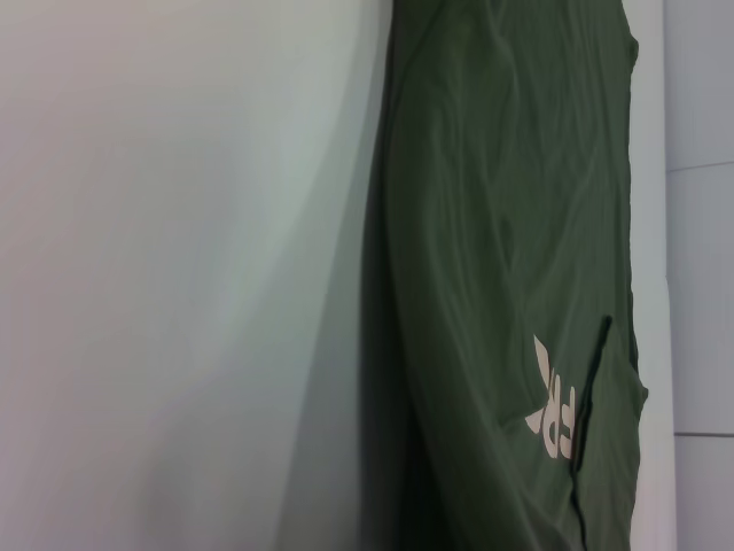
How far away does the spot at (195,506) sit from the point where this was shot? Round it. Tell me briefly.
Approximately 15 centimeters.
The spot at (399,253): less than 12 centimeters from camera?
no
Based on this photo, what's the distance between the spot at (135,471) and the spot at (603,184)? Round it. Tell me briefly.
~52 centimeters
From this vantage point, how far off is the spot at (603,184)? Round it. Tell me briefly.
Its depth is about 58 centimeters.
